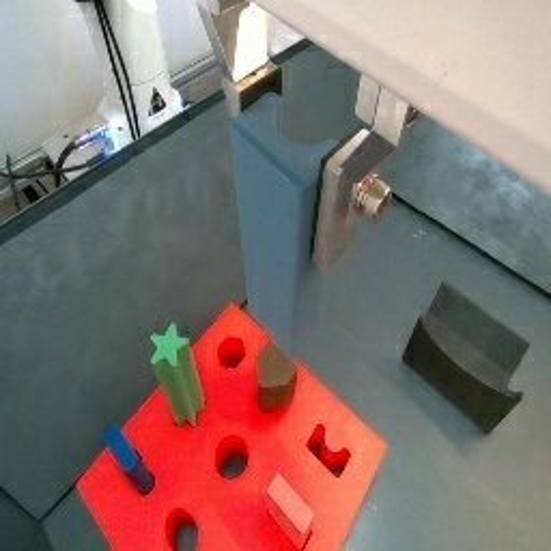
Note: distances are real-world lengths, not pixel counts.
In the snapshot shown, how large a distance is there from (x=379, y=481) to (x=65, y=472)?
358mm

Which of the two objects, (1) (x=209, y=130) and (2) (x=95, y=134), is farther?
(2) (x=95, y=134)

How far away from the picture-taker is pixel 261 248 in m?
0.154

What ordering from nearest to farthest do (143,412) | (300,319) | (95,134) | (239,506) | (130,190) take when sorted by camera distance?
(300,319)
(239,506)
(143,412)
(130,190)
(95,134)

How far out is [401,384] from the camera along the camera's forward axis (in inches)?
17.56

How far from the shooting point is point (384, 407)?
430 mm

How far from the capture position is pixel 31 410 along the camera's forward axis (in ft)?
1.180

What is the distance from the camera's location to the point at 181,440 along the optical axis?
1.185 feet

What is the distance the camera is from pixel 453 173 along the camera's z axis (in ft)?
1.901

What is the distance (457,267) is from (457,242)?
0.156 ft

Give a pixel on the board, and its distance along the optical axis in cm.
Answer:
(356, 442), 35.9 cm

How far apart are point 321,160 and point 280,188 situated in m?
0.016

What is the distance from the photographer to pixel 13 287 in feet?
1.165

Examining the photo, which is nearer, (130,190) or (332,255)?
(332,255)

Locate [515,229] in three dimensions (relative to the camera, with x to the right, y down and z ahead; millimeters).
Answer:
(394, -58, 533)

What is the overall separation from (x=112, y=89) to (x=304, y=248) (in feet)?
1.958

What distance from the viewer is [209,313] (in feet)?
1.570

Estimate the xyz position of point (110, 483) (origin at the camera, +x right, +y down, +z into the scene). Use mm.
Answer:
(-160, 156, 339)
